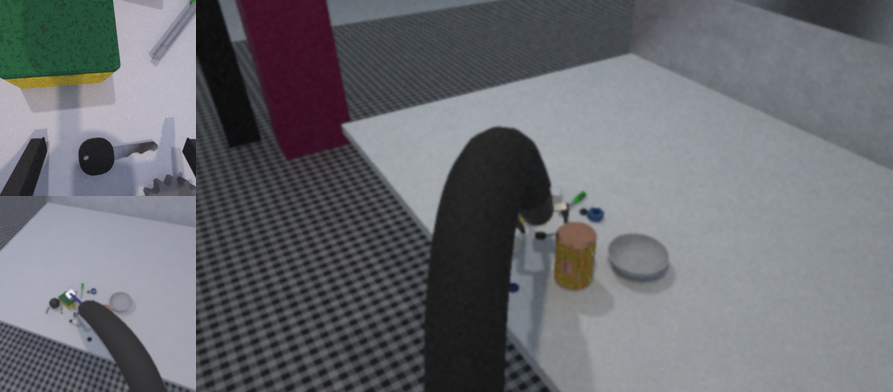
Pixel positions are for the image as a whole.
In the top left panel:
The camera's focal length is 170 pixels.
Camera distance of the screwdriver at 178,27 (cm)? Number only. 12.6
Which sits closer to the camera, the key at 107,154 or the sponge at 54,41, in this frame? sponge
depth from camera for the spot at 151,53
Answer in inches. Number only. 5.2
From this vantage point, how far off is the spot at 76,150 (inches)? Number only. 4.6
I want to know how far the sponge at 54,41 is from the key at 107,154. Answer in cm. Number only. 7.8
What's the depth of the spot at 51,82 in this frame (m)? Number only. 0.099
